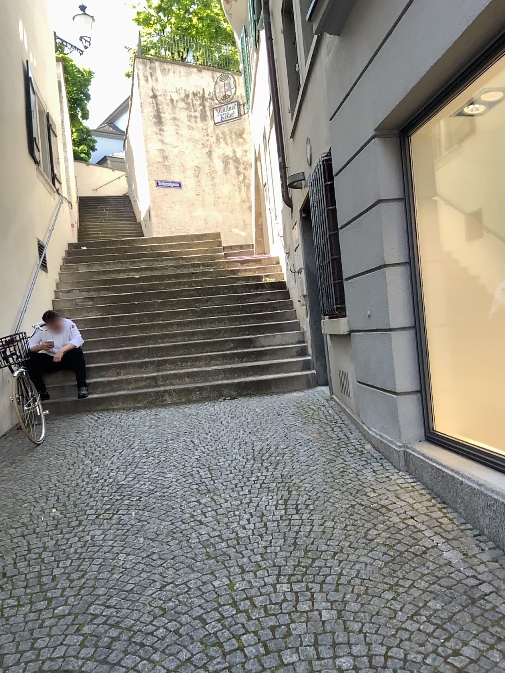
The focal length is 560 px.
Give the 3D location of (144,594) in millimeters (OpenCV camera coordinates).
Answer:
(-455, 1086, 2352)

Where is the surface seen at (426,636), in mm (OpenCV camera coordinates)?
(589, 1030, 1918)

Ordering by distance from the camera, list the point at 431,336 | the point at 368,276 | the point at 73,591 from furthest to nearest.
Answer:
1. the point at 368,276
2. the point at 431,336
3. the point at 73,591

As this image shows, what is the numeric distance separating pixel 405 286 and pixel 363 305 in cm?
49

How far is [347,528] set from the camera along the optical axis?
2779 mm

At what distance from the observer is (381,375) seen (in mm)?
3795

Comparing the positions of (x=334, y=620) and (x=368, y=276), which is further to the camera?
(x=368, y=276)

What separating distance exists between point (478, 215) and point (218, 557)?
2.59 meters

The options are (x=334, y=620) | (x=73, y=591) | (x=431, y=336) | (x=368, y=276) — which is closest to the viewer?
(x=334, y=620)

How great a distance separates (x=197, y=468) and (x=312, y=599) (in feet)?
6.20

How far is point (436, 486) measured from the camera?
3.03 meters

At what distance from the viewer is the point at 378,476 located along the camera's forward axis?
3447 mm

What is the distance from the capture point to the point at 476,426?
3.56 m

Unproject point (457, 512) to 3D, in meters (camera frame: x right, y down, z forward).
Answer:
(1.02, 0.89, 2.80)

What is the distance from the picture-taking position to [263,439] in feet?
15.1

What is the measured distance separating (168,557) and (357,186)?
2.64 meters

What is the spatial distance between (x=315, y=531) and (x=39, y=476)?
227cm

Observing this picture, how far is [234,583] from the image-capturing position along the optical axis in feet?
7.77

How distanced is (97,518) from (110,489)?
469 mm

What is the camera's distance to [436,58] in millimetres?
2584

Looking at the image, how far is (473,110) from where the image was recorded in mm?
3484
